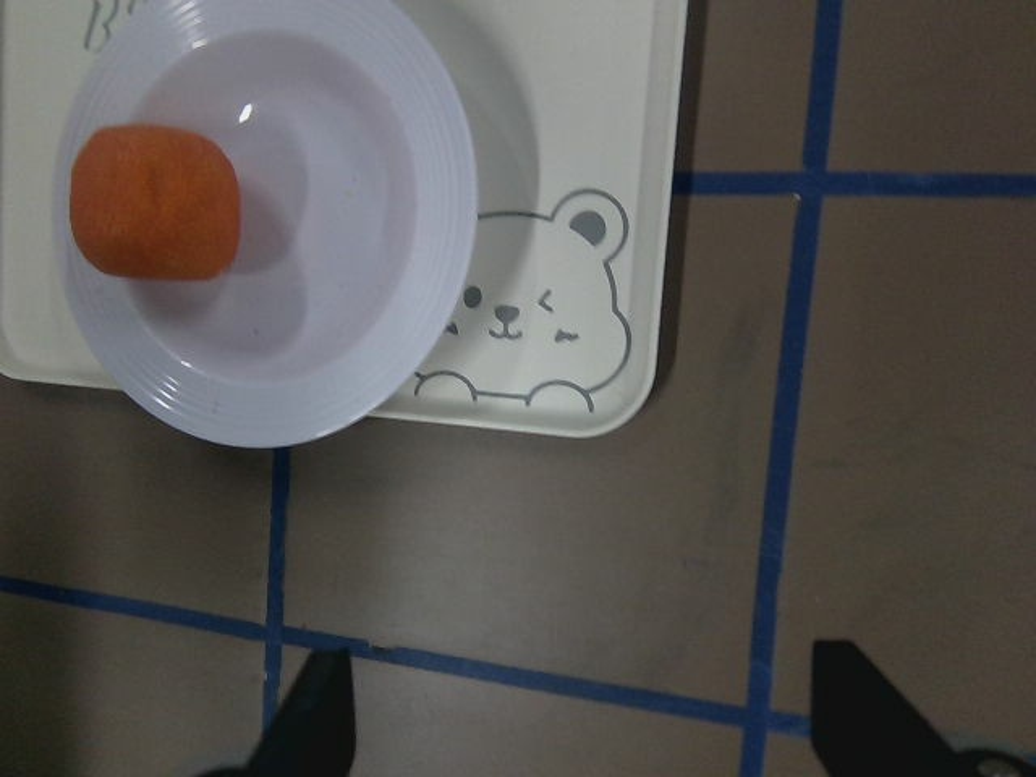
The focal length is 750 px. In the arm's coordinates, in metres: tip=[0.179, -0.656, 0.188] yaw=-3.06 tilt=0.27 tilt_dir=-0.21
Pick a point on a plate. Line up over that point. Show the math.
Plate: at (329, 101)
Going straight down, the gripper lands at: (656, 510)
Gap right in the image ≈ -0.147 m
Gap up in the image ≈ 0.192 m
Image right, in the arm's axes = (cos(yaw), sin(yaw)) = (cos(-3.06), sin(-3.06)) = (-0.997, -0.082)
Image up, in the arm's axes = (-sin(yaw), cos(yaw)) = (0.082, -0.997)
Move = gap right × image right + gap up × image up = -0.147 × (-0.997, -0.082) + 0.192 × (0.082, -0.997) = (0.162, -0.179) m
Target = tip + move = (0.179, -0.656) + (0.162, -0.179) = (0.341, -0.835) m
Length of the move = √(0.162² + (-0.179)²) = 0.241 m
Lined up to begin with (within 0.02 m)? 0.241 ≥ 0.02, so no
